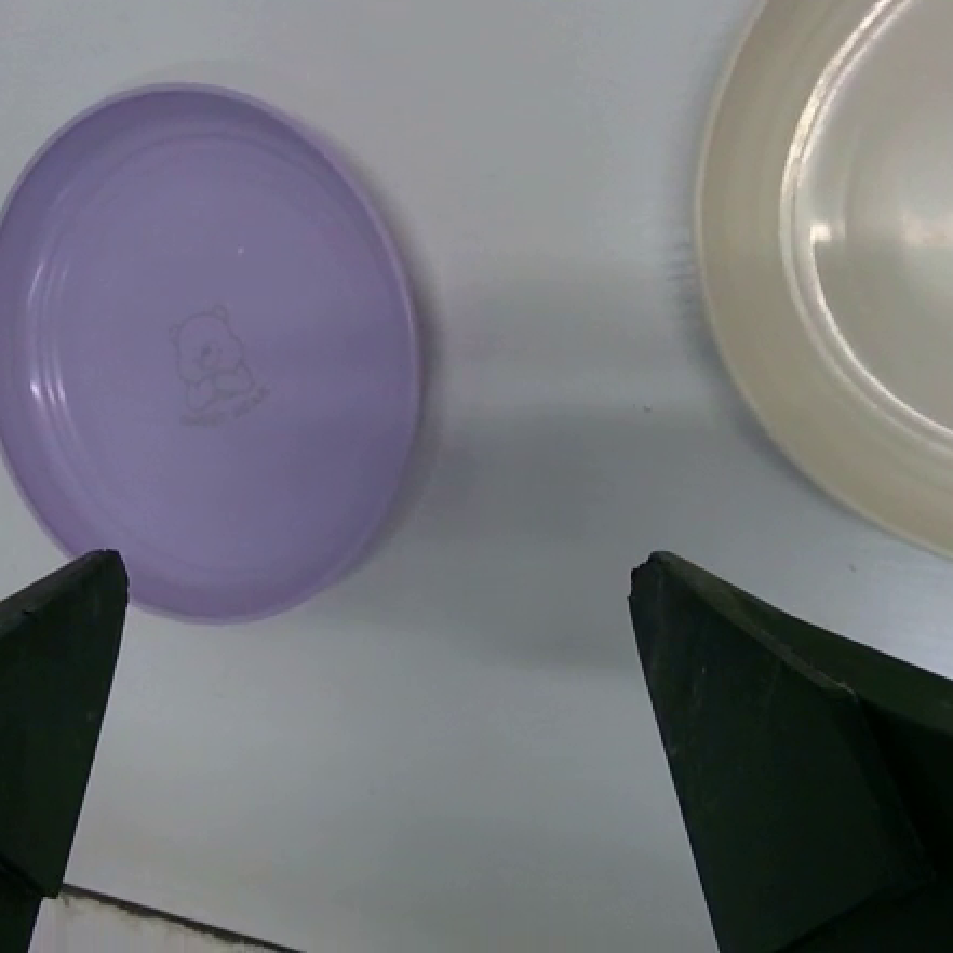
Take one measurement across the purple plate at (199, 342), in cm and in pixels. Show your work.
Actual span ~ 20.1 cm
Edge pixels: (200, 87), (200, 619)
Span in pixels = 619 - 87 = 532 px
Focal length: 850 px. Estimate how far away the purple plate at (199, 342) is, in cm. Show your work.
Depth = focal length * actual span / span in pixels = 850 * 20.1 / 532 = 32.1 cm
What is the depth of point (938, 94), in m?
0.22
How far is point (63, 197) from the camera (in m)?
0.34
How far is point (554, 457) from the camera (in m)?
0.29
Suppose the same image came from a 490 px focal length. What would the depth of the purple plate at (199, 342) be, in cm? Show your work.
Depth = focal length * actual span / span in pixels = 490 * 20.1 / 532 = 18.5 cm
